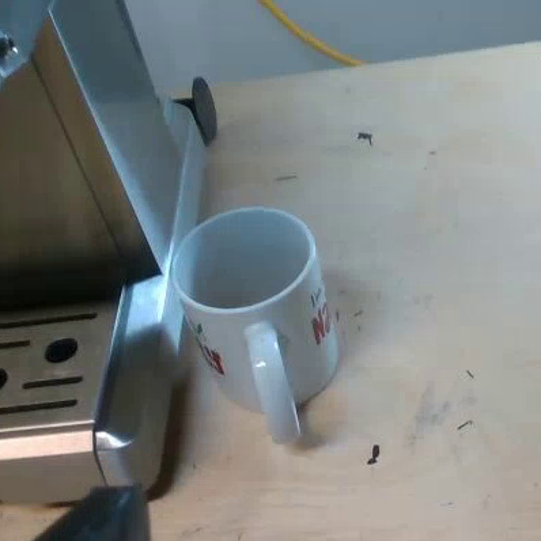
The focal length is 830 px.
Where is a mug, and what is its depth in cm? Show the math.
Location: (246, 268)
Edge pixels: (200, 346), (326, 303)
Apparent size = sqrt((326 - 200)^2 + (346 - 303)^2) = 133 px
Real size: about 7.5 cm
Distance from the camera = focal length * real size / apparent size = 830 * 7.5 / 133 = 46.8 cm
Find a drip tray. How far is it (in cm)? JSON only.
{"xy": [4, 374], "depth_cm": 47.4}
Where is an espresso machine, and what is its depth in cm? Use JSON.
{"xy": [59, 176], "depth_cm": 45.9}
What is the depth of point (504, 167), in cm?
62.4
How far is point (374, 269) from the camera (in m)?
0.571
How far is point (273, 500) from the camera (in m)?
0.466
